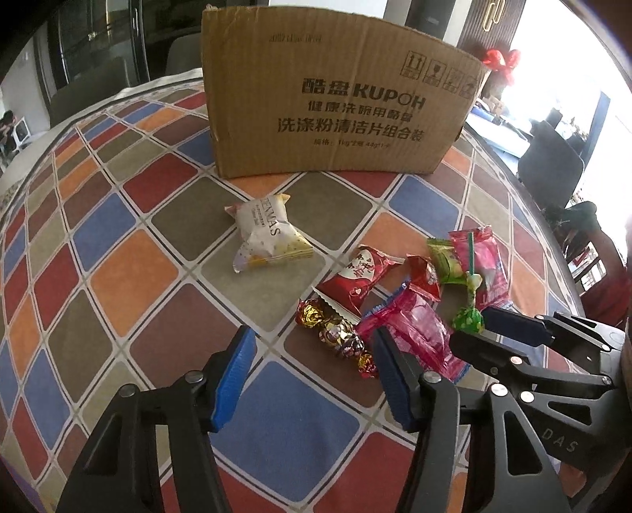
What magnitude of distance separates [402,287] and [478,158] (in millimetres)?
327

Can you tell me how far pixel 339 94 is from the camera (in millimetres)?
142

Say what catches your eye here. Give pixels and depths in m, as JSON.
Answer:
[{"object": "cardboard box", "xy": [335, 98], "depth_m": 0.144}]

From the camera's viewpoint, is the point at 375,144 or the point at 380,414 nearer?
the point at 380,414

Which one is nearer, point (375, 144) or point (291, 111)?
point (291, 111)

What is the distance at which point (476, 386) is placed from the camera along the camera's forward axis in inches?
5.26

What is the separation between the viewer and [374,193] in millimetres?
211

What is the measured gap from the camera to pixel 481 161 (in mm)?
299

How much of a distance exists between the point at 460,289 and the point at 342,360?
4.54 inches

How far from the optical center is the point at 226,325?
0.139 m

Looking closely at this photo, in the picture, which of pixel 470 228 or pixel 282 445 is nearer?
pixel 282 445

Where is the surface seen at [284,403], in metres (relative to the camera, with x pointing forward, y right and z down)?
(0.121, -0.016, 0.076)

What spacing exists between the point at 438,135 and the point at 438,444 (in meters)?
0.240

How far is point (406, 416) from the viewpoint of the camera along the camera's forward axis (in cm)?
6.3

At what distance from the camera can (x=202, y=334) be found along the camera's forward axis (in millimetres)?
134

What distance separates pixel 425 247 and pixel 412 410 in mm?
153

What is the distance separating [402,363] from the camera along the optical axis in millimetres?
83

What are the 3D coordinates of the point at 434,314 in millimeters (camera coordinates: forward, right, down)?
(143, 79, 30)
